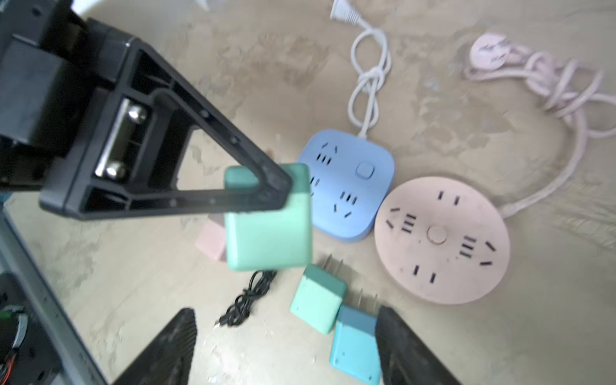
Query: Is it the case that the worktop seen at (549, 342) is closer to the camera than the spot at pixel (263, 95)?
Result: Yes
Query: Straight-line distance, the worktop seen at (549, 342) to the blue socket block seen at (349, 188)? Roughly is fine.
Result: 18 cm
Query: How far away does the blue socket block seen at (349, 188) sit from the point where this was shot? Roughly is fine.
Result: 26 cm
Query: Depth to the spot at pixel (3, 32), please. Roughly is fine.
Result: 7 cm
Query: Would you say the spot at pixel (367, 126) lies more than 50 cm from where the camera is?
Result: No
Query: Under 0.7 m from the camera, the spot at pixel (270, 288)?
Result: Yes
